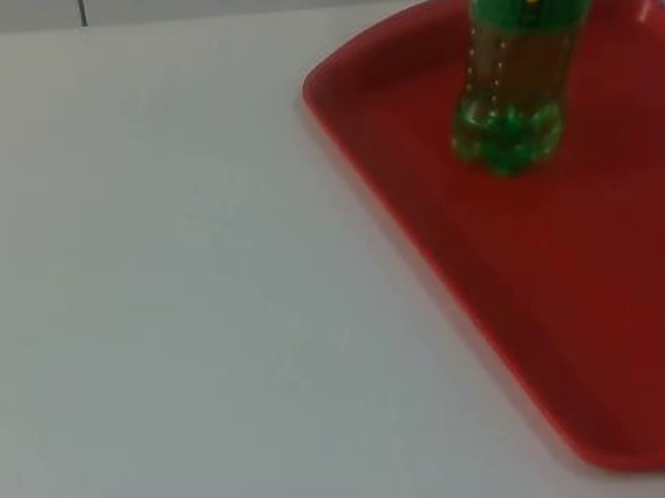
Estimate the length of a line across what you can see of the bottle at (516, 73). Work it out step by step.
Actual span ≈ 5.2 cm
Endpoints: (467, 67), (564, 80)
Span in the image = √((564 − 467)² + (80 − 67)²) = 98 px
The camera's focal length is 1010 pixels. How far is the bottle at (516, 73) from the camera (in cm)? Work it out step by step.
Depth = focal length × actual span ÷ span in the image = 1010 × 5.2 ÷ 98 = 53.6 cm
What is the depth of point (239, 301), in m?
0.55
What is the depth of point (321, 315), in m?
0.54
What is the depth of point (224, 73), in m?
0.69
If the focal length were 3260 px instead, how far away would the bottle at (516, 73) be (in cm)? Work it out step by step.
Depth = focal length × actual span ÷ span in the image = 3260 × 5.2 ÷ 98 = 173.0 cm
